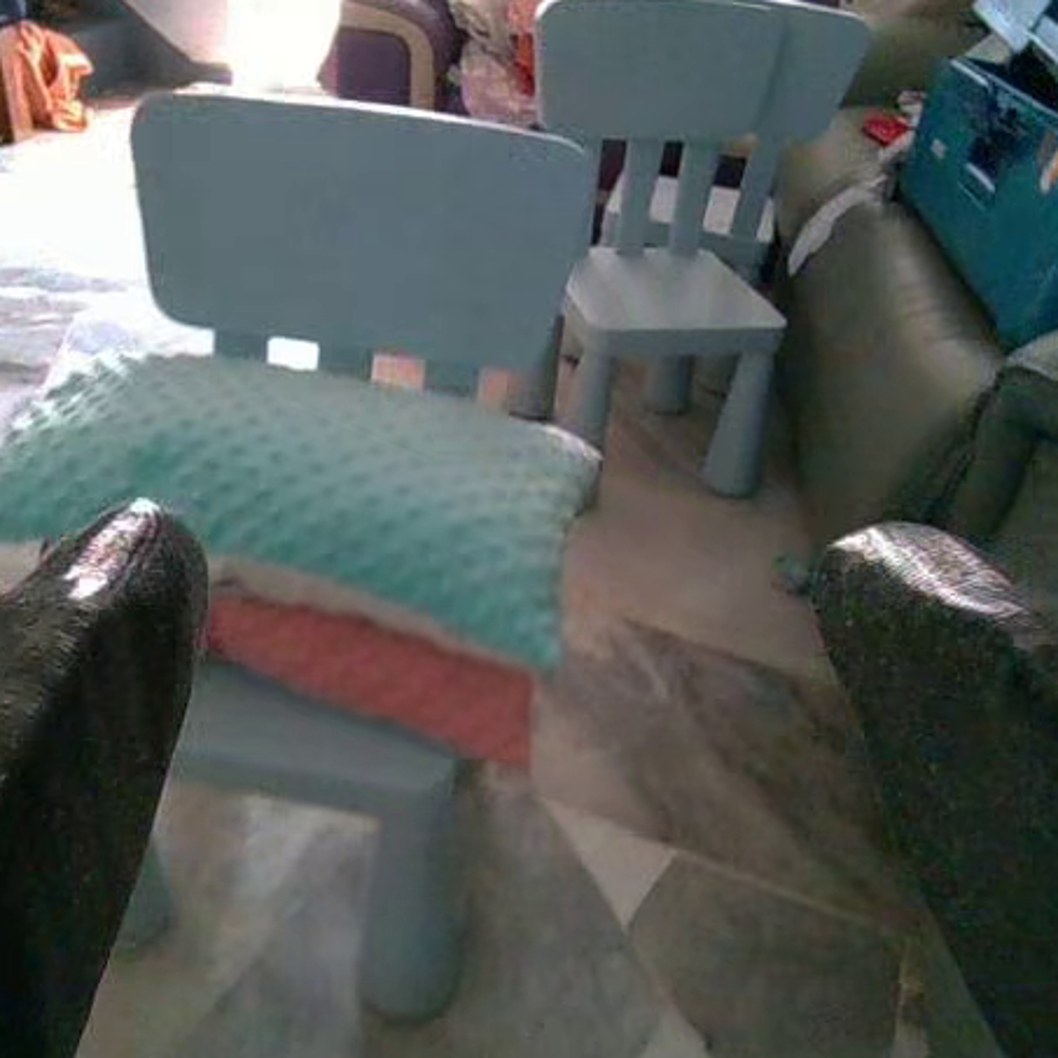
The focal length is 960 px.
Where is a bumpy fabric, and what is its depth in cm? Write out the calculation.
Pixel: (430, 503)
Edge pixels: (11, 433), (562, 546)
Apparent size = sqrt((562 - 11)^2 + (546 - 433)^2) = 562 px
Real size: about 41.2 cm
Depth = focal length * real size / apparent size = 960 * 41.2 / 562 = 70.4 cm
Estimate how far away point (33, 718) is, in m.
0.065
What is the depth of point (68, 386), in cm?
76.4
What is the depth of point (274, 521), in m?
0.647
